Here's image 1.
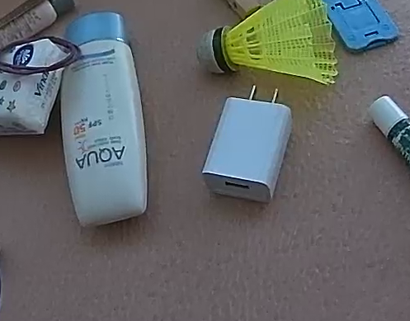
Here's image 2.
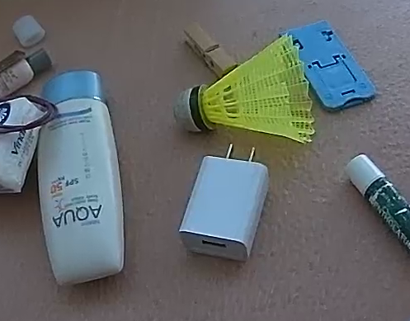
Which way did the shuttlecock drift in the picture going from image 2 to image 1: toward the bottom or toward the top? toward the top
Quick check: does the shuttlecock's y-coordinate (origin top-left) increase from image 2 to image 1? no
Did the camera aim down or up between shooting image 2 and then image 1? down
